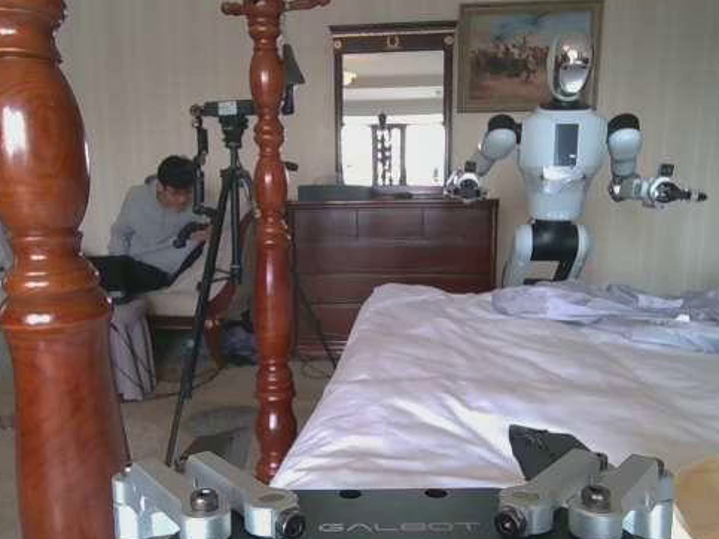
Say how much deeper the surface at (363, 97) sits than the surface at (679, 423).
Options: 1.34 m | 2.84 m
2.84 m
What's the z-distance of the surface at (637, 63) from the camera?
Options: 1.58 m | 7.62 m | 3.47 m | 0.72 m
3.47 m
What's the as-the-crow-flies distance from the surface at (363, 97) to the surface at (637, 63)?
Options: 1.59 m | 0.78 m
1.59 m
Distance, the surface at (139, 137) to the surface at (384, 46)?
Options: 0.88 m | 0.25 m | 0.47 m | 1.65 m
1.65 m
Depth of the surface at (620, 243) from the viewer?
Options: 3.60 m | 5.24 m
3.60 m
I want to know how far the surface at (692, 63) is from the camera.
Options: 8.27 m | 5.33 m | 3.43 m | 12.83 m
3.43 m
